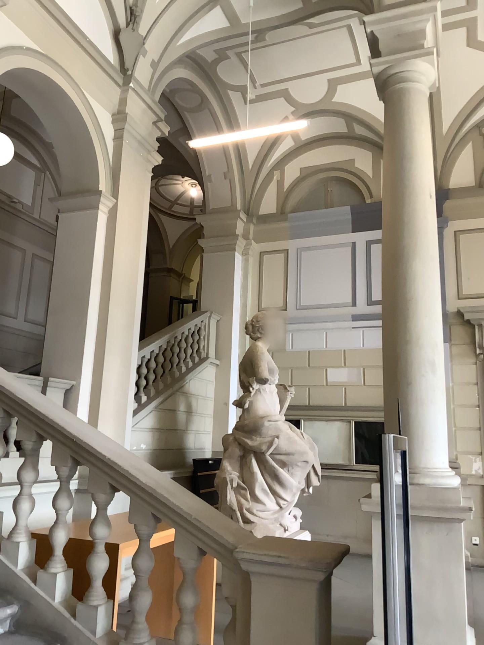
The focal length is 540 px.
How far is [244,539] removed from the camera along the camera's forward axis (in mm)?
2410

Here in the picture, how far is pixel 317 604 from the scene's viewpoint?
7.74 feet

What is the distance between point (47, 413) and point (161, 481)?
83cm

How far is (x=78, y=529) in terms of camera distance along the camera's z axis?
371cm

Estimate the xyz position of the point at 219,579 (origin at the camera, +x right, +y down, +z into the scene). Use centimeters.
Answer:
(-10, 126, 256)

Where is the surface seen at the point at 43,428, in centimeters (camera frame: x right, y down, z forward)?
(-113, 64, 306)

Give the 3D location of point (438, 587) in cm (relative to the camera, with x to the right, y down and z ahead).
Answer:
(155, 213, 422)

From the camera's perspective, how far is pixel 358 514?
4656 mm

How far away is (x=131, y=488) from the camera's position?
9.11 ft

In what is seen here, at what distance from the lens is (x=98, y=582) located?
2980 millimetres

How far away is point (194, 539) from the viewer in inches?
103

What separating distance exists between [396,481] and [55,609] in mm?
1961

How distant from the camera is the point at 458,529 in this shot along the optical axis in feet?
14.3

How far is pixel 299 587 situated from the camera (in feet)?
7.60
